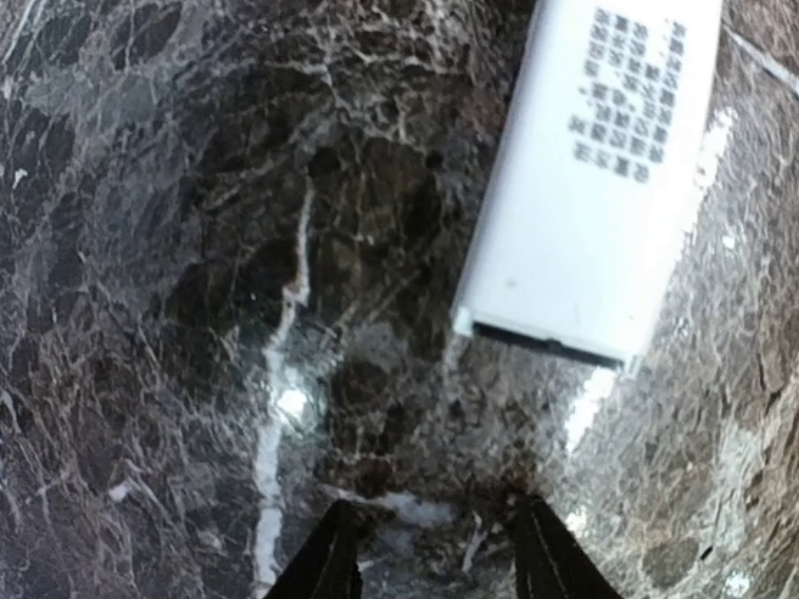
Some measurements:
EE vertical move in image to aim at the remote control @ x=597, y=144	up
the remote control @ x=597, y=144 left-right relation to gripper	right
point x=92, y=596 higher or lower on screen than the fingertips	lower
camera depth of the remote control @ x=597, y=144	64mm
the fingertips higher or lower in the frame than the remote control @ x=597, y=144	lower
